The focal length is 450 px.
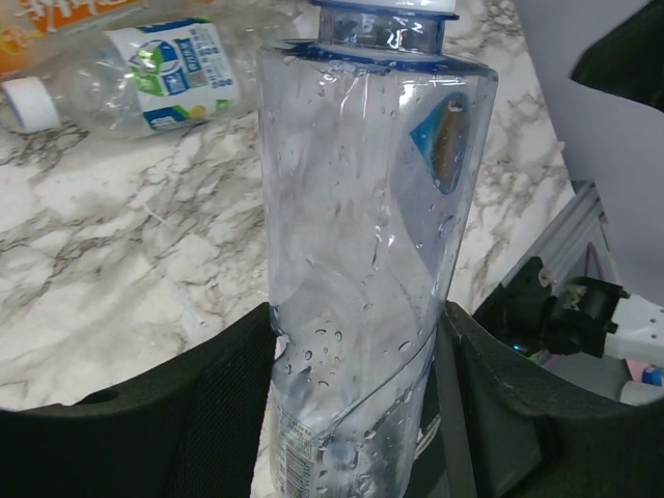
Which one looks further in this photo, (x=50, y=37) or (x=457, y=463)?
(x=50, y=37)

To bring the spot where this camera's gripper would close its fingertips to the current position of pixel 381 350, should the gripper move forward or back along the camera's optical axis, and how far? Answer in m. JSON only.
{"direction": "back", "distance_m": 0.037}

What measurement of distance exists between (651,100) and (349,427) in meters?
0.215

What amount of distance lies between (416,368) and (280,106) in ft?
0.246

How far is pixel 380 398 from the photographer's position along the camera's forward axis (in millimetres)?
119

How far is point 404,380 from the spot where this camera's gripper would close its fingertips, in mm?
35

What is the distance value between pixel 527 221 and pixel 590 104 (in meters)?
0.218

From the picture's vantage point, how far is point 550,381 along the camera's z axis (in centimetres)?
7.8

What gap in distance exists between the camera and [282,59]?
0.088 m

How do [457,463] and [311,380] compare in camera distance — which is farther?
[311,380]

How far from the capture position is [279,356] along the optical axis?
0.126 meters

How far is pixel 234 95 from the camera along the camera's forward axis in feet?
1.094

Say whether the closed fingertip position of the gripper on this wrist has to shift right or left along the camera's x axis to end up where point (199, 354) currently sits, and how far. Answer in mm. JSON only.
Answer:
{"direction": "left", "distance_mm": 36}

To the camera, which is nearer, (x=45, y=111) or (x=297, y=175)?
(x=297, y=175)

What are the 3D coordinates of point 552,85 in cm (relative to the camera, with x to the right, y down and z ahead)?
(34.5, -25.6, 67.3)

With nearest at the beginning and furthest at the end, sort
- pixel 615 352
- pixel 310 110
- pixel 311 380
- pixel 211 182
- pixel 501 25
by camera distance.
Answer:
pixel 310 110 < pixel 311 380 < pixel 211 182 < pixel 615 352 < pixel 501 25

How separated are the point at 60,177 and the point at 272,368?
0.893 ft

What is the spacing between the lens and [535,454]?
52mm

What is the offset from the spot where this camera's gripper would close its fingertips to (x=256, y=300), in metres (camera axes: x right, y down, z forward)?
(-0.073, 0.025, 0.258)

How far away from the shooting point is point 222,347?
10.4cm

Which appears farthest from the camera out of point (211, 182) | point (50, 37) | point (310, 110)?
point (211, 182)

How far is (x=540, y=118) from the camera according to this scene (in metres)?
0.655

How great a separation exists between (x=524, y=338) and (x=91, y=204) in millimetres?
506

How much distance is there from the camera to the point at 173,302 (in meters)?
0.369

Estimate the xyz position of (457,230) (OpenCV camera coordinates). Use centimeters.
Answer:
(3.0, -0.4, 10.7)

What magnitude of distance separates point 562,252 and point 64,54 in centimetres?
67.5

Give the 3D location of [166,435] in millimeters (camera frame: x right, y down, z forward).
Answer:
(-24, 27, 68)
